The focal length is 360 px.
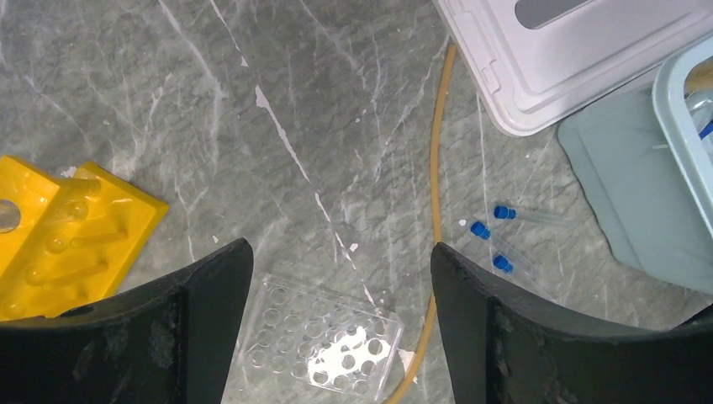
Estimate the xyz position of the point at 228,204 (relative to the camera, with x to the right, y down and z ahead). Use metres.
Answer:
(-0.118, 0.000, 0.335)

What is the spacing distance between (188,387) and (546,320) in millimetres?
87

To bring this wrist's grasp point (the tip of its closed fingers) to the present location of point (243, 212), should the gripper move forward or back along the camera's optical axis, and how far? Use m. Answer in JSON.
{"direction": "forward", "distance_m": 0.187}

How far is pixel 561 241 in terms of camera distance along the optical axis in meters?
0.38

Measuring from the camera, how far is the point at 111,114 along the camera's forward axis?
1.049ft

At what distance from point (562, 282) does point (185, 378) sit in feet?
1.28

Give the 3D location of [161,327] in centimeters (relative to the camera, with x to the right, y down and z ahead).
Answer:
(-4.3, 2.7, 7.9)

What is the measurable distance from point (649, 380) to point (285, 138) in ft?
1.06

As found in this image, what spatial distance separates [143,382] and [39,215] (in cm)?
22.7

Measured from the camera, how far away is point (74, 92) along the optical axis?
1.035 ft

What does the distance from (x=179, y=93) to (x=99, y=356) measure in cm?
31.7

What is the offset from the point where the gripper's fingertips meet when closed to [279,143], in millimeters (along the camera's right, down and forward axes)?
(-65, -74, 190)

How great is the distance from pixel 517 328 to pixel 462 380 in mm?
45

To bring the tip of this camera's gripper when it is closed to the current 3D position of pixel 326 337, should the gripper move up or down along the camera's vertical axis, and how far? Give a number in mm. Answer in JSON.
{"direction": "down", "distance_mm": 111}

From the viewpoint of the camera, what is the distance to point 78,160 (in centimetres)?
31.7

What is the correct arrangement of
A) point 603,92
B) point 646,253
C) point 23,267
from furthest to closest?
point 603,92 > point 646,253 > point 23,267

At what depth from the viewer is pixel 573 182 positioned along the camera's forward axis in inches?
14.95

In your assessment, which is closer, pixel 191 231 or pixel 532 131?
pixel 191 231

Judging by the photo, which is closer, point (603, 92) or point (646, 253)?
point (646, 253)

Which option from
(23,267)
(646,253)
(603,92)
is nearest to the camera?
(23,267)

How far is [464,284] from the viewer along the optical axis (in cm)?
10.3

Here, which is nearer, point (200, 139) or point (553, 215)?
point (200, 139)

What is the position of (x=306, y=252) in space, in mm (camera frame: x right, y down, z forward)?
(-47, 46, 345)

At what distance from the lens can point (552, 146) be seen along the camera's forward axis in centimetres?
37.6

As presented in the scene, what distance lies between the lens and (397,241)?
14.03 inches

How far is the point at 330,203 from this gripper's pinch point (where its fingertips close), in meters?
0.20

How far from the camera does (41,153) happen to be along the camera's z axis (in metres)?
0.31
